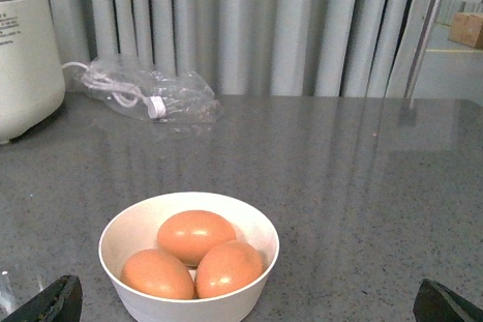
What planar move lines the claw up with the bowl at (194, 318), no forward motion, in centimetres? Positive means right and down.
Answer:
-1.6, +11.0
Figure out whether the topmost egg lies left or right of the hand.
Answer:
left
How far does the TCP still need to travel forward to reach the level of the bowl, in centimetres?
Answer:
9.6
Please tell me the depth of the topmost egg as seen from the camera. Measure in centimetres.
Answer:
29.3
